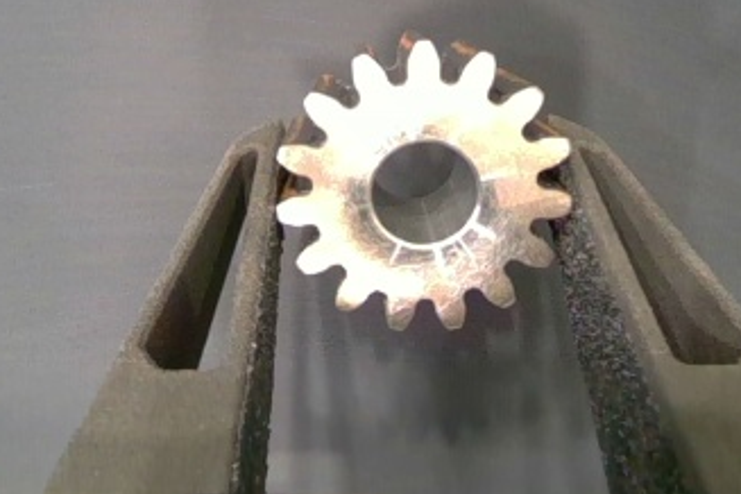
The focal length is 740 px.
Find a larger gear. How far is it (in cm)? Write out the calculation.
Position in the image: (390, 220)
Opposite edges: (423, 41), (423, 297)
Span in the image = 297 − 41 = 256 px
Actual span ≈ 3.6 cm
Depth = focal length × actual span ÷ span in the image = 740 × 3.6 ÷ 256 = 10.4 cm
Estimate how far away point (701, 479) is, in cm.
6.6
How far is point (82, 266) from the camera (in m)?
0.176
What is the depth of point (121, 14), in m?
0.167
